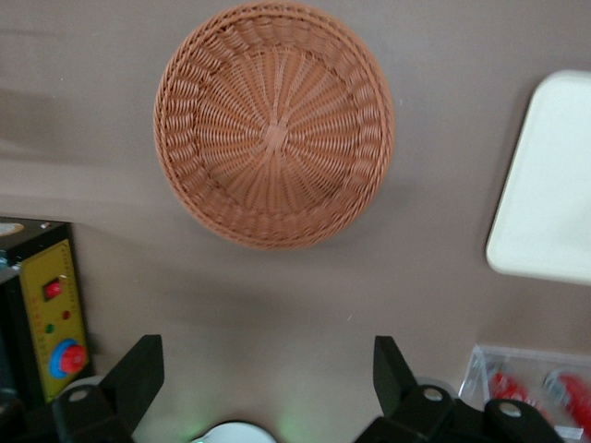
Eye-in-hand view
How far away along the pointing direction is the basket near (273, 125) from the gripper fingertips? Reply in plain English.
=> Moving straight along its axis, the tool tip reaches the level of the basket near (273, 125) after 33.0 cm.
wrist camera vertical offset from the gripper's centerline to the basket near (273, 125)
Reply in plain English.
=> The end-effector-frame vertical offset from the gripper line to the basket near (273, 125) comes out to 13.2 cm up.
